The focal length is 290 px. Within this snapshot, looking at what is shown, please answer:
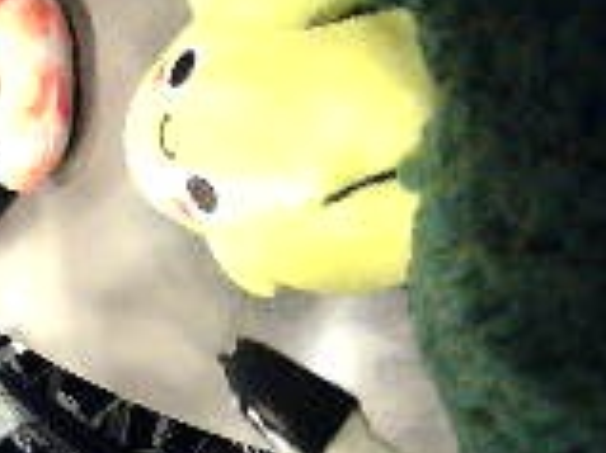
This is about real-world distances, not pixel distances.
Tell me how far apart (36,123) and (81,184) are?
0.05 meters

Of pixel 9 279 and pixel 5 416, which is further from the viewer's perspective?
pixel 5 416

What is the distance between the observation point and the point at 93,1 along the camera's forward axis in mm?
95

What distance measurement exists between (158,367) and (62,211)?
12.8 cm

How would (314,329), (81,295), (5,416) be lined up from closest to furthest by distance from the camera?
1. (314,329)
2. (81,295)
3. (5,416)

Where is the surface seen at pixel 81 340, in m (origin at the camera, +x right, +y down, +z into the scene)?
(-0.195, 0.105, 0.195)

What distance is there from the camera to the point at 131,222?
0.424 feet

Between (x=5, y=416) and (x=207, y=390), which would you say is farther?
(x=5, y=416)

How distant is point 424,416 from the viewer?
0.372 feet

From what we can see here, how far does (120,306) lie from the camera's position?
0.15m

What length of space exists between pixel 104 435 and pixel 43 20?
1.376ft

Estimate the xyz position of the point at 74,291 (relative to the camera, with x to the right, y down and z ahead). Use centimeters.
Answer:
(-17.5, 5.0, 17.2)

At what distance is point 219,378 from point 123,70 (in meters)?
0.17

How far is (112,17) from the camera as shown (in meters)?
0.10

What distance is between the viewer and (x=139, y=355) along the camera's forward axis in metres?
0.17

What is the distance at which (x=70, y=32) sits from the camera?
104mm

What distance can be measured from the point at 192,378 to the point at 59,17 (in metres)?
0.22

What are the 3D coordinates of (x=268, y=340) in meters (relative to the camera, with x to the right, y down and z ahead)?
(-0.014, 0.052, 0.125)

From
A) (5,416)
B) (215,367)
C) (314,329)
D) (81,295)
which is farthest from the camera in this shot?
(5,416)

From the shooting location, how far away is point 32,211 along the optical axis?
0.530 ft

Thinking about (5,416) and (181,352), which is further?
(5,416)

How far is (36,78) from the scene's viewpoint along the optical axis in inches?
3.21

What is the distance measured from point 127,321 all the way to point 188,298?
0.07 metres
